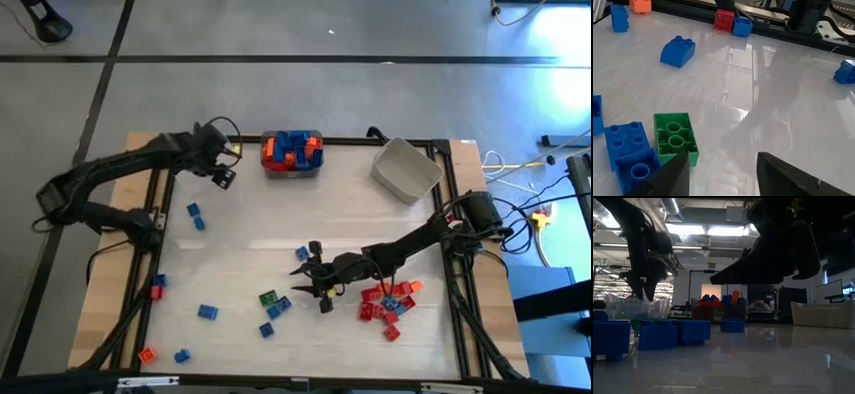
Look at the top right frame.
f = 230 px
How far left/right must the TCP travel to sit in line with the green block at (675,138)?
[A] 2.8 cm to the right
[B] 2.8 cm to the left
B
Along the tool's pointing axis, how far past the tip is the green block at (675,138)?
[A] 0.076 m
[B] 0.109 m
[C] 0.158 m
A
